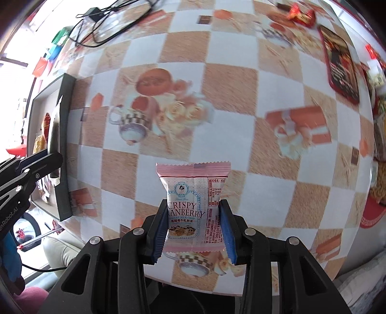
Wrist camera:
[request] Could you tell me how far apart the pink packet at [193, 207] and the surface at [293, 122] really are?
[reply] Approximately 6.8 inches.
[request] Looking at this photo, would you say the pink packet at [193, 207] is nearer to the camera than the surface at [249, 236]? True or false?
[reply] False.
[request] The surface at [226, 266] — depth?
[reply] Approximately 7.5 inches.
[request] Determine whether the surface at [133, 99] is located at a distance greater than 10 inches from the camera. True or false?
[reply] False.
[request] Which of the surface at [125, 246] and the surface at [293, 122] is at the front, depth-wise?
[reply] The surface at [125, 246].
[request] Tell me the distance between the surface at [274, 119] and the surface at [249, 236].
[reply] Approximately 6.2 inches.
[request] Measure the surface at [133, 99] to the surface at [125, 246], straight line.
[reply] Approximately 7.8 inches.
